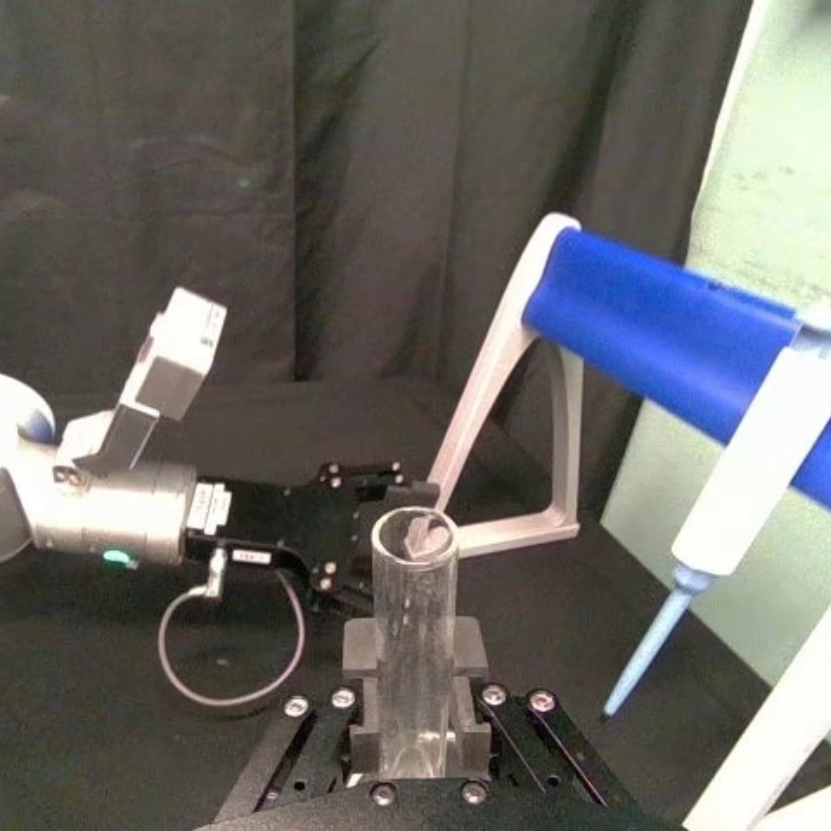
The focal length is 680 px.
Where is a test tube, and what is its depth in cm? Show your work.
Pixel: (425, 570)
Opposite edges: (376, 643), (452, 643)
Size in pixels = 452 − 376 = 76 px
Real size ≈ 1.5 cm
Depth = focal length × real size ÷ size in pixels = 680 × 1.5 ÷ 76 = 13.4 cm
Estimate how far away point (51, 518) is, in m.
0.36
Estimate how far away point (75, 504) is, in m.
0.36
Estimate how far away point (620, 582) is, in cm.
56.1
